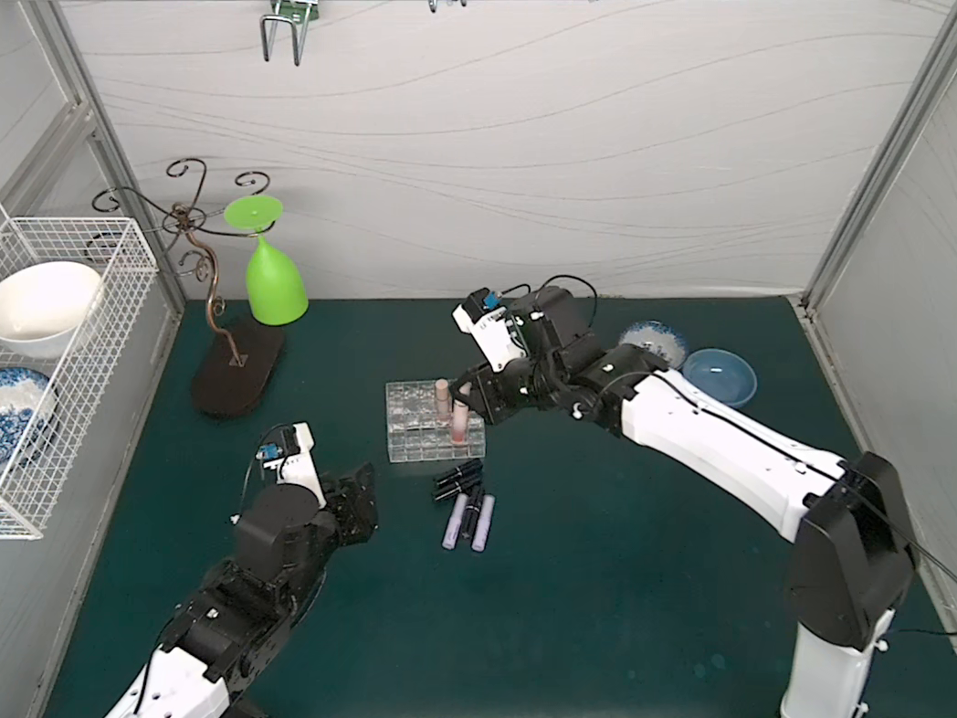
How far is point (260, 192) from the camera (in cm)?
91.5
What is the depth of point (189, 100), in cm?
97.4
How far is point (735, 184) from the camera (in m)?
1.089
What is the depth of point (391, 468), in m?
1.028
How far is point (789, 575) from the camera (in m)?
0.512
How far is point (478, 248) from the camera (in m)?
1.196
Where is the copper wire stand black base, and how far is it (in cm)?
(231, 375), 111.1 cm
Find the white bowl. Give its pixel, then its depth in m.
(37, 319), 0.747 m
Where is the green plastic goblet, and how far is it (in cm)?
(276, 294), 93.6 cm
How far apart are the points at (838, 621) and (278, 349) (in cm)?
90.4
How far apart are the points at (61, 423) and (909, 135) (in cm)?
117.5
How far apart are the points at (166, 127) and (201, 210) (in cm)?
18.7
